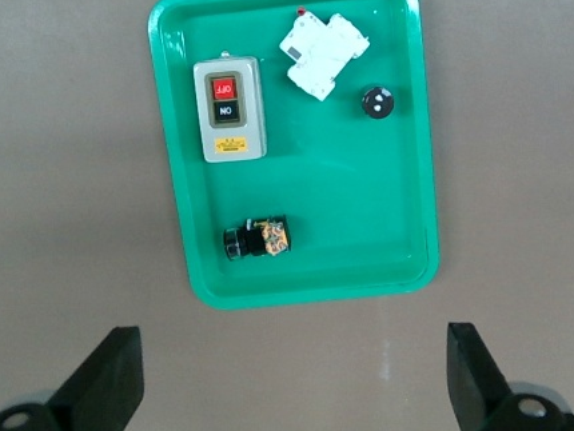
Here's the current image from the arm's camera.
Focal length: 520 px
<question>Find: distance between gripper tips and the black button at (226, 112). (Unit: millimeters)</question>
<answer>That's about 348 mm.</answer>
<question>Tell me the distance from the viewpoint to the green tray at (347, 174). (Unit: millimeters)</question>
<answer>About 553 mm.</answer>
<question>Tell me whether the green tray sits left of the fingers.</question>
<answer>No.</answer>
